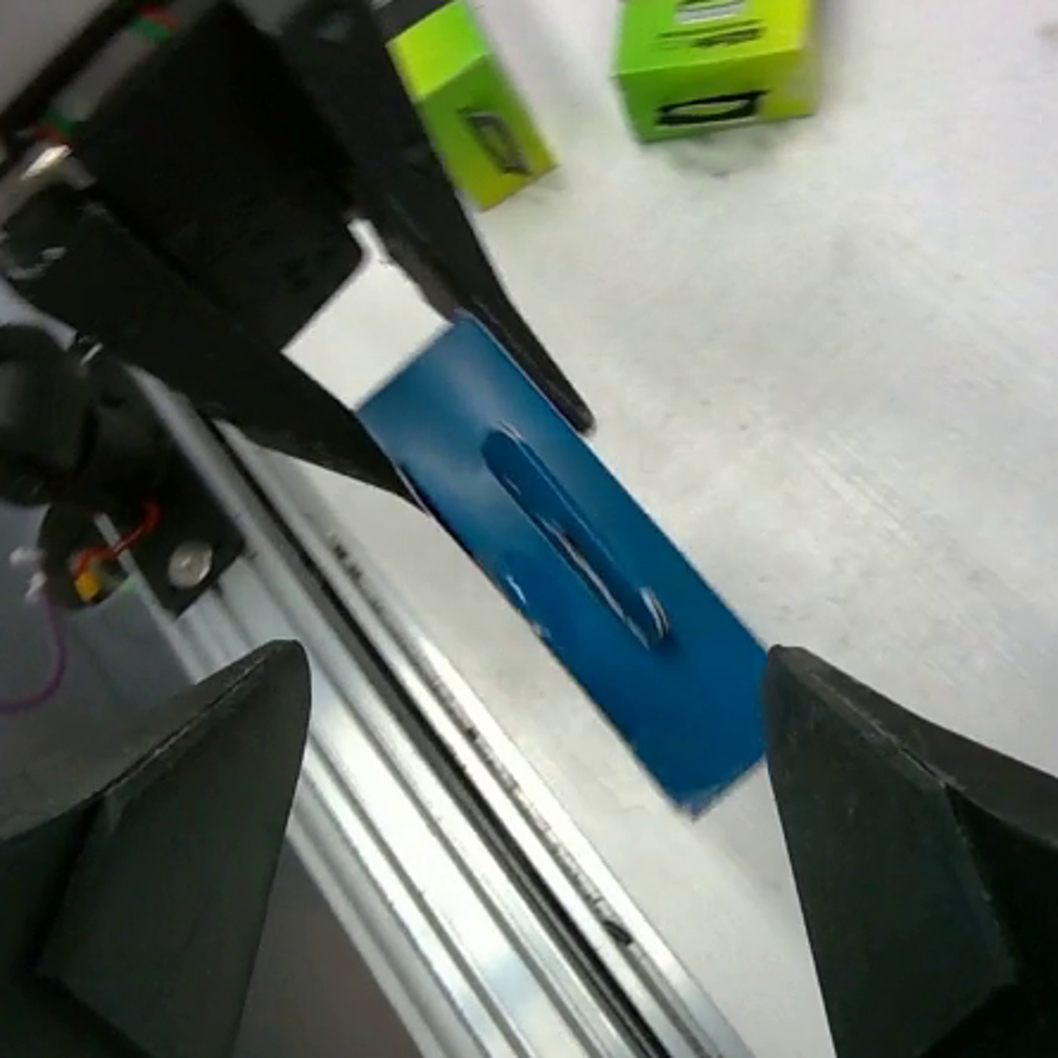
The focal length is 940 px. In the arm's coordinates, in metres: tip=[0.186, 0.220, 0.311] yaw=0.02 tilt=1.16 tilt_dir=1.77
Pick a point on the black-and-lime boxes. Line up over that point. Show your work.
Black-and-lime boxes: at (714, 51)
Spot straight below the gripper: (599, 672)
Offset right in the picture ~ -0.006 m (as if seen from straight overhead; perspective puts the point's pixel right of the landing spot)
Offset up in the picture ~ 0.329 m
Picture right, in the arm's axes = (cos(yaw), sin(yaw)) = (cos(0.02), sin(0.02)) = (1.000, 0.020)
Picture up, in the arm's axes = (-sin(yaw), cos(yaw)) = (-0.020, 1.000)
Move = offset right * picture right + offset up * picture up = -0.006 * (1.000, 0.020) + 0.329 * (-0.020, 1.000) = (-0.013, 0.329) m
Target = tip + move = (0.186, 0.220) + (-0.013, 0.329) = (0.173, 0.549) m
Distance to move = sqrt((-0.013)**2 + 0.329**2) = 0.329 m
Already lined up (within 0.02 m)? 0.329 >= 0.02, so no
